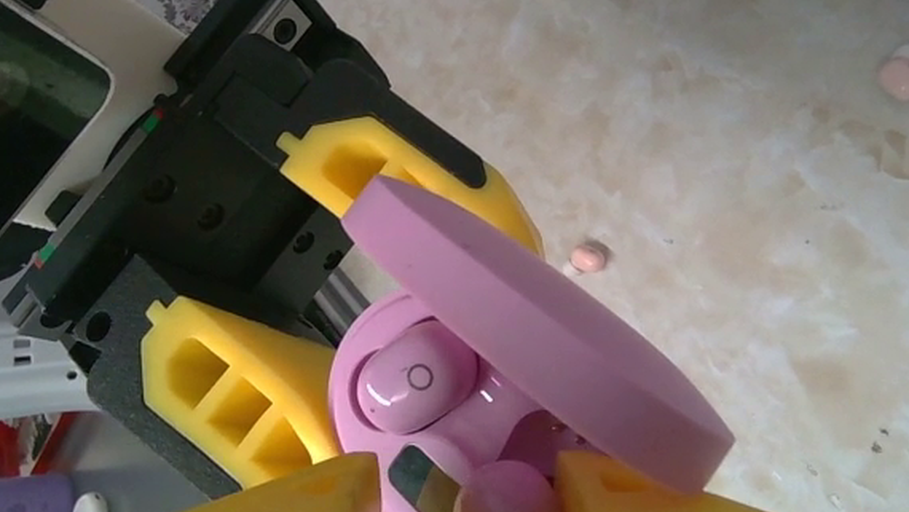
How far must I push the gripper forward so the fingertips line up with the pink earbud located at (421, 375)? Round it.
1 cm
